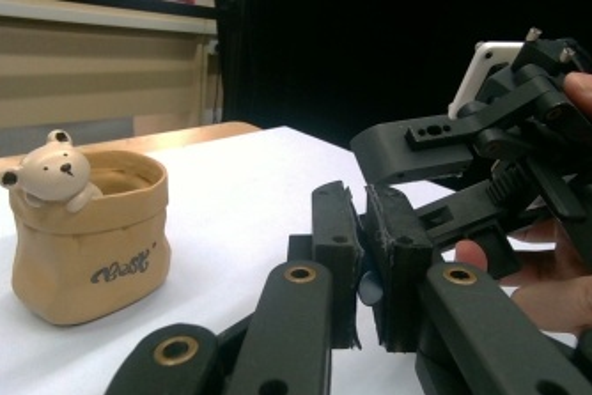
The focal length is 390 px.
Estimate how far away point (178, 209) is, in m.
0.34
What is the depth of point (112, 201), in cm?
19.4
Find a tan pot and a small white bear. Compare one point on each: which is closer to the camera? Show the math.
Tan pot: at (94, 252), depth ≈ 19.8 cm
Small white bear: at (50, 176), depth ≈ 16.8 cm
Depths: 16.8 < 19.8
Closer: small white bear
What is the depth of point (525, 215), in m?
0.19
